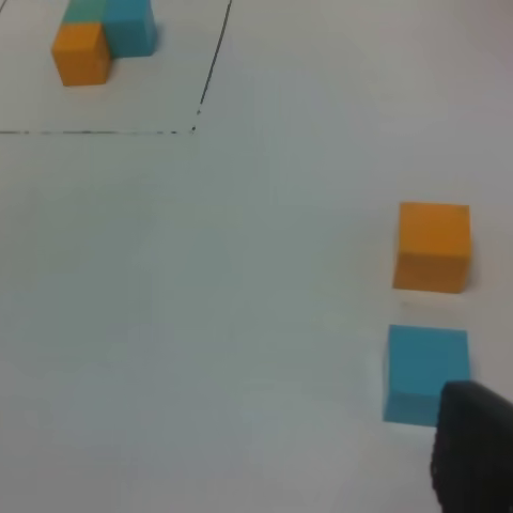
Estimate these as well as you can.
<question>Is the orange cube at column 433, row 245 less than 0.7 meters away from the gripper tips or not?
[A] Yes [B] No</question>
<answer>A</answer>
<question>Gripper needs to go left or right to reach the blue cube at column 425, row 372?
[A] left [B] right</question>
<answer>B</answer>
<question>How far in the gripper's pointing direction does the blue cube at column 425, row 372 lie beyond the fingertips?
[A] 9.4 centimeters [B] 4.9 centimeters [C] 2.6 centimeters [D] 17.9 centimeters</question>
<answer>D</answer>
